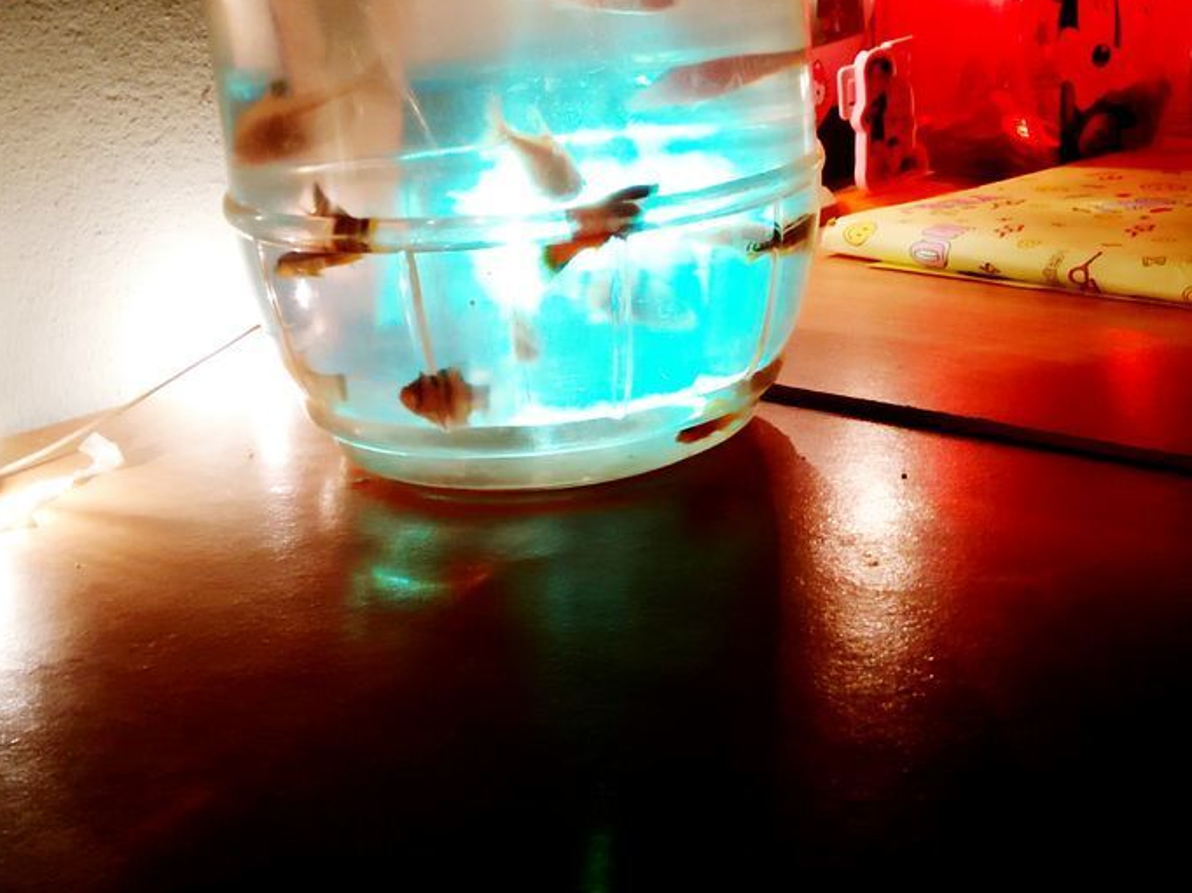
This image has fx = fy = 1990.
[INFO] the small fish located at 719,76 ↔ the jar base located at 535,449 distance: 85 millimeters
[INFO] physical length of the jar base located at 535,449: 81 millimeters
